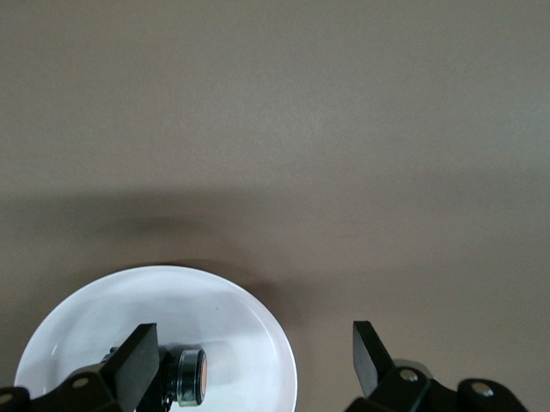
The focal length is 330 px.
How far away does the switch @ (184, 377) sit from the point where this was shot? (in inches) Roughly is fine.
8 in
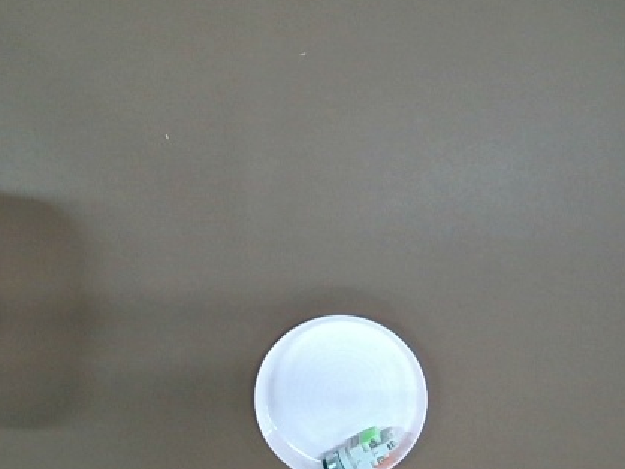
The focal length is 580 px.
How far away does the surface at (542, 139) sit from the point where this was shot? (in inches) Roughly is fine.
24 in
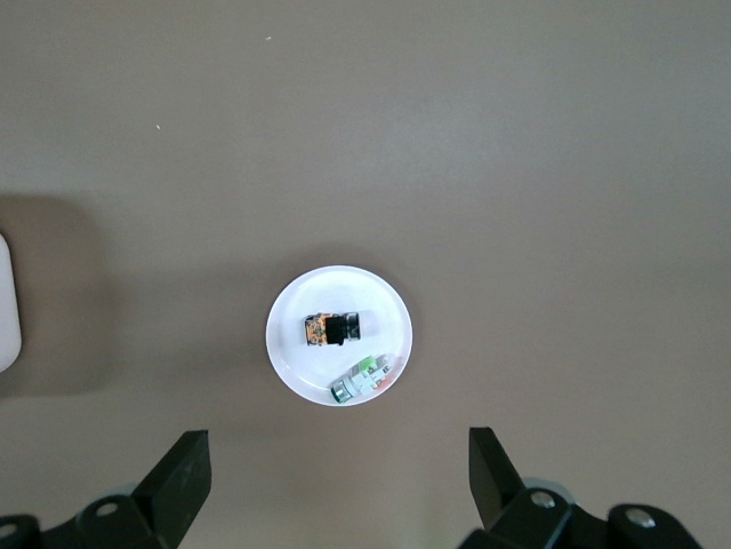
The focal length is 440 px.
How far away does the surface at (695, 276) sit from the point where this was shot? (in inches) Roughly is fine.
23 in
